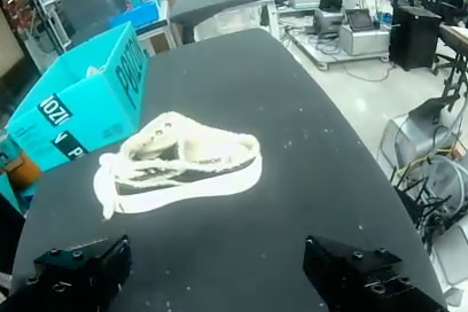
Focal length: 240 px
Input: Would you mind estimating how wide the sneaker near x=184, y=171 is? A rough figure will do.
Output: Approximately 121 millimetres
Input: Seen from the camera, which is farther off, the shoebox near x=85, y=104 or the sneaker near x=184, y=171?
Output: The shoebox
